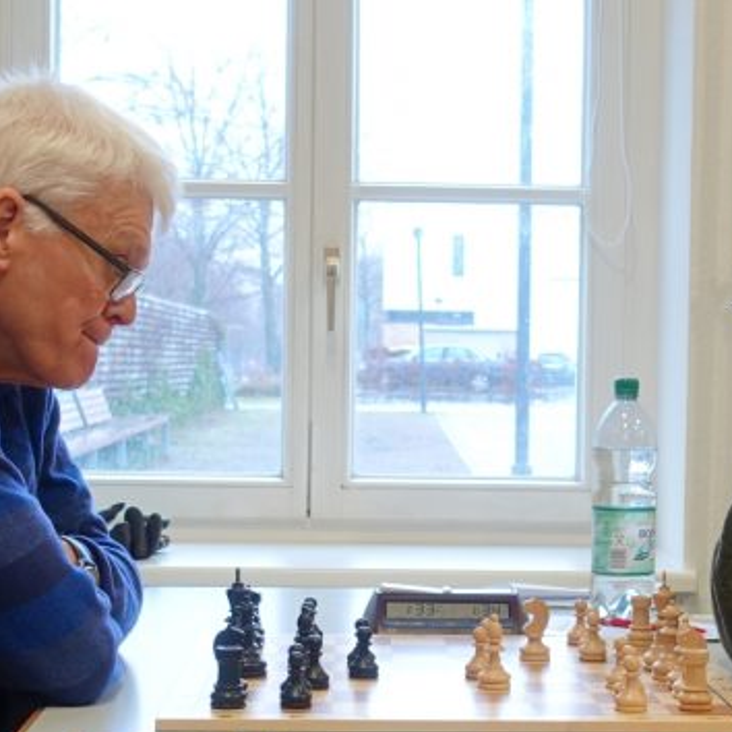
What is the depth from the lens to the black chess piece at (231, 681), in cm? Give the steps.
Opposite edges: (230, 643), (229, 710)
Real span across the view ≈ 6.8 cm
Span in pixels = √((230 − 229)² + (710 − 643)²) = 67 px
Focal length ≈ 1350 px
Distance from the camera = focal length × real span / span in pixels = 1350 × 6.8 / 67 = 137.0 cm
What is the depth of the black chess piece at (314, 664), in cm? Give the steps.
Opposite edges: (310, 632), (320, 690)
Real span across the view ≈ 6.4 cm
Span in pixels = √((320 − 310)² + (690 − 632)²) = 59 px
Distance from the camera = focal length × real span / span in pixels = 1350 × 6.4 / 59 = 146.4 cm
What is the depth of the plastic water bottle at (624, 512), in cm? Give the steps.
Opposite edges: (625, 378), (622, 616)
Real span across the view ≈ 38.1 cm
Span in pixels = √((625 − 622)² + (616 − 378)²) = 238 px
Distance from the camera = focal length × real span / span in pixels = 1350 × 38.1 / 238 = 216.1 cm
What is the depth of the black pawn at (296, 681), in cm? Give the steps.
Opposite edges: (296, 643), (296, 711)
Real span across the view ≈ 6.8 cm
Span in pixels = 711 − 643 = 68 px
Distance from the camera = focal length × real span / span in pixels = 1350 × 6.8 / 68 = 135.0 cm
